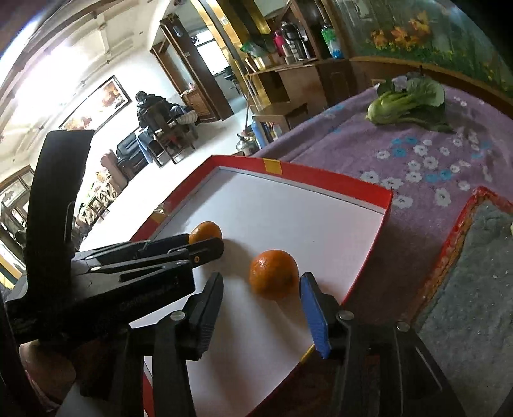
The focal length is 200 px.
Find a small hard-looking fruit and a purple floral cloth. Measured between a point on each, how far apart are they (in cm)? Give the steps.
Small hard-looking fruit: pixel (273, 271), depth ≈ 12.2 cm
Purple floral cloth: pixel (416, 229), depth ≈ 13.7 cm
Gap in the image plane ≈ 13.5 cm
Depth gap = 13.7 - 12.2 = 1.5 cm
Total distance = √(gap in the image plane² + depth gap²) = √(13.5² + 1.5²) = 13.6 cm
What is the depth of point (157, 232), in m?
0.262
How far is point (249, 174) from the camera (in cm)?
25.9
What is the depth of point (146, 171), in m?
3.300
